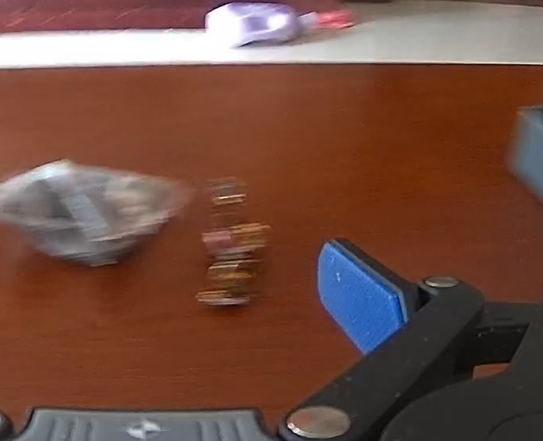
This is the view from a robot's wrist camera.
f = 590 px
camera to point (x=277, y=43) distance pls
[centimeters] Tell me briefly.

Point (x=277, y=43) lies at roughly 183.1 centimetres from the camera.

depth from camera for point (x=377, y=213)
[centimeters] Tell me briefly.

The distance between the lens and point (x=377, y=213) is 30.3 centimetres.

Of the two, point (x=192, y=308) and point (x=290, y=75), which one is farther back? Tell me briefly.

Ranking point (x=192, y=308) and point (x=290, y=75) by depth, the farther comes out as point (x=290, y=75).

